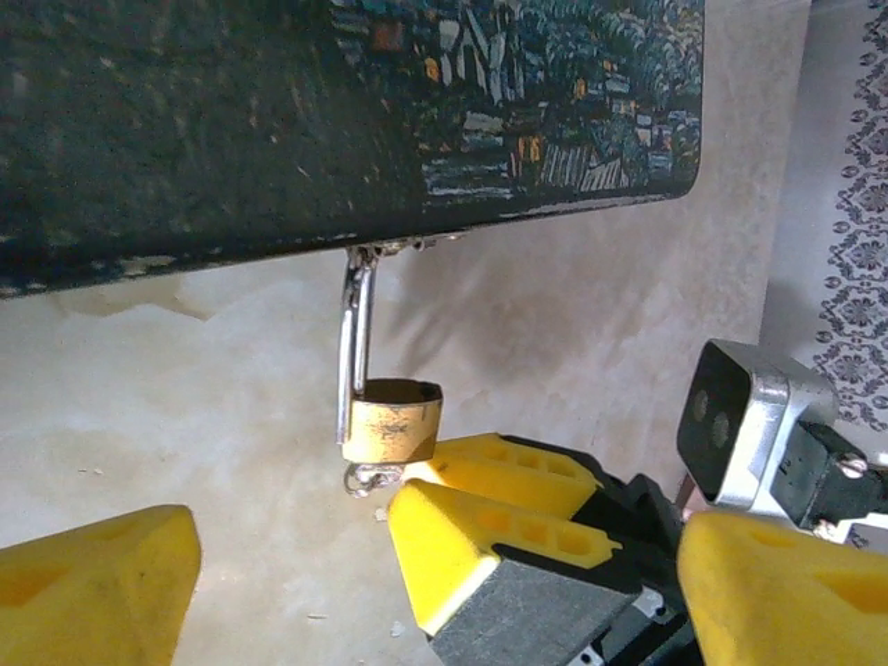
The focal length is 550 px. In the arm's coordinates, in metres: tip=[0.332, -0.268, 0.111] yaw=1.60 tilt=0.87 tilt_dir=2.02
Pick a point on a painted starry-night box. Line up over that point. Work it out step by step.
Painted starry-night box: at (181, 135)
Spot straight below the gripper: (197, 422)
Offset right in the picture ≈ -0.036 m
Offset up in the picture ≈ 0.063 m
Picture right, in the arm's axes = (cos(yaw), sin(yaw)) = (cos(1.60), sin(1.60)) = (-0.029, 1.000)
Picture up, in the arm's axes = (-sin(yaw), cos(yaw)) = (-1.000, -0.029)
Move = offset right * picture right + offset up * picture up = -0.036 * (-0.029, 1.000) + 0.063 * (-1.000, -0.029) = (-0.062, -0.038) m
Goal = tip + move = (0.332, -0.268) + (-0.062, -0.038) = (0.270, -0.306) m
Length of the move = sqrt((-0.062)^2 + (-0.038)^2) = 0.073 m
Lined up before the move (within 0.02 m)? 0.073 >= 0.02, so no
